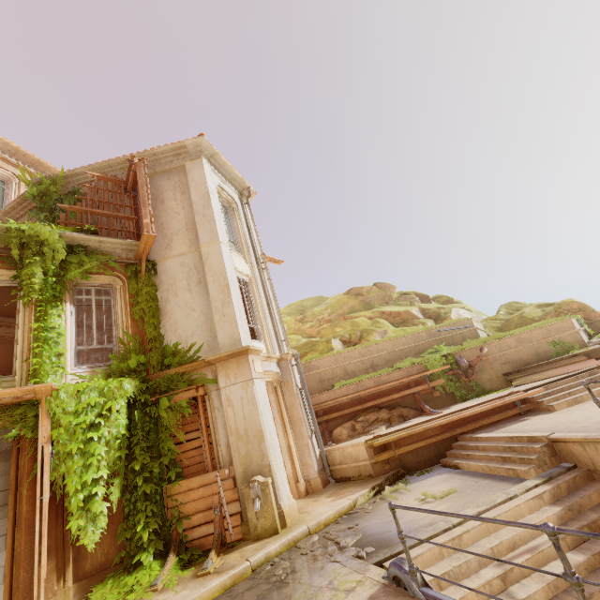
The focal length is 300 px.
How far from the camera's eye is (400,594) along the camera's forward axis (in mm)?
3936

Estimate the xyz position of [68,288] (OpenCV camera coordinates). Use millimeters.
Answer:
(-6788, -344, 8812)

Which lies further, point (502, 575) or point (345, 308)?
point (345, 308)

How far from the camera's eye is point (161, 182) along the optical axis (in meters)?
11.5

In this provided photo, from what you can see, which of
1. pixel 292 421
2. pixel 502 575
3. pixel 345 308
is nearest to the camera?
pixel 502 575

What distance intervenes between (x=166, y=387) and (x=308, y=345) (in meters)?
12.2

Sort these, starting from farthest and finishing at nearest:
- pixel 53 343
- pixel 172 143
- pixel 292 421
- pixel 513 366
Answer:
pixel 513 366, pixel 172 143, pixel 292 421, pixel 53 343

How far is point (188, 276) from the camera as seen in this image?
32.9 feet

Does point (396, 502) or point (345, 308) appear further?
point (345, 308)

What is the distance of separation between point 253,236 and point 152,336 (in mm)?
6332

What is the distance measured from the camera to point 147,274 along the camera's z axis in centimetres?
992

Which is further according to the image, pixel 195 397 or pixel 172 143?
pixel 172 143

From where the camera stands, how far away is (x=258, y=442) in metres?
7.87

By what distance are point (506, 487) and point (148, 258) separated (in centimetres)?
1169

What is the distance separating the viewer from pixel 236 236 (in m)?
12.8

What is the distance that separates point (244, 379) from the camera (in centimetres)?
845

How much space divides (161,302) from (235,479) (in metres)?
5.72

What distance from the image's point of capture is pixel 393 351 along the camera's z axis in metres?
14.5

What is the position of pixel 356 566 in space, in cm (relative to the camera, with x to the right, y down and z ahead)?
(93, 436, 491)

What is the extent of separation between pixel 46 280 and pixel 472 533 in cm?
1146

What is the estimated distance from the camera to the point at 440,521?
5645 millimetres

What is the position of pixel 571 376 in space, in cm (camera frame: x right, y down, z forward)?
(945, 266, 1045)

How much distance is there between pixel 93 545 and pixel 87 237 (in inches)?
310
